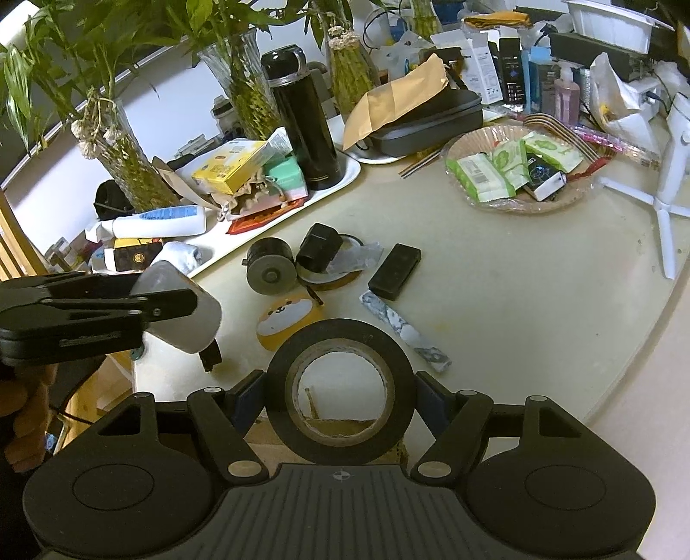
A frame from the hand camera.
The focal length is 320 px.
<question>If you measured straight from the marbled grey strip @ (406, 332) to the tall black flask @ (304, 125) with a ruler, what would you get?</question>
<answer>332 mm</answer>
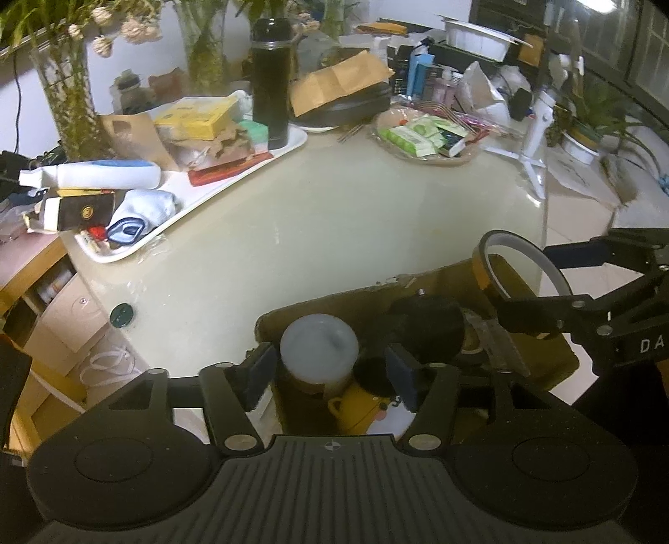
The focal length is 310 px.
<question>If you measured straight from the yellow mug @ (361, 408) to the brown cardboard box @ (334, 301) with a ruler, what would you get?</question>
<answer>79 mm</answer>
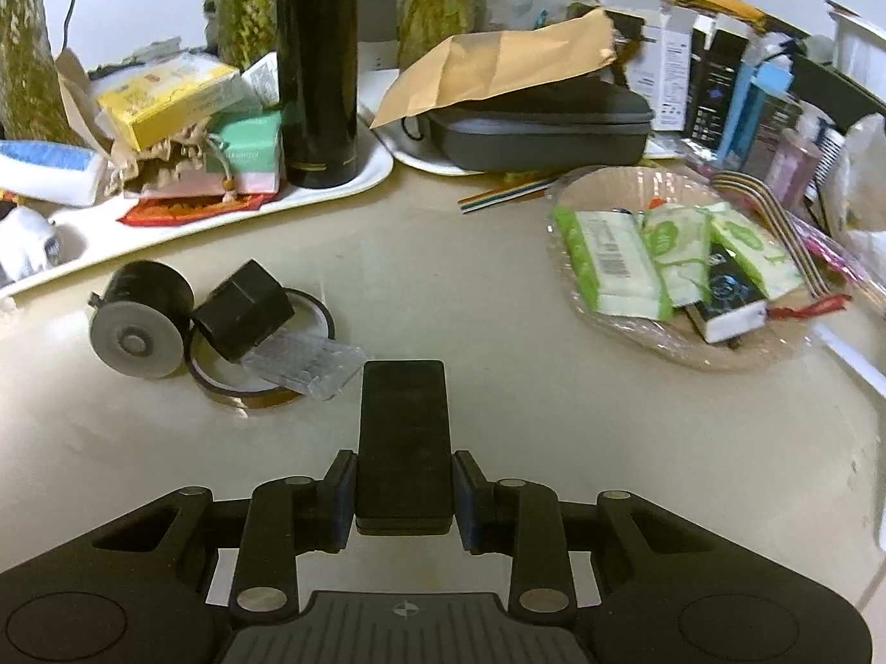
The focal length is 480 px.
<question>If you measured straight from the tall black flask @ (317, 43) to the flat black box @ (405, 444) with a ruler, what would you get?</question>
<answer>304 mm</answer>
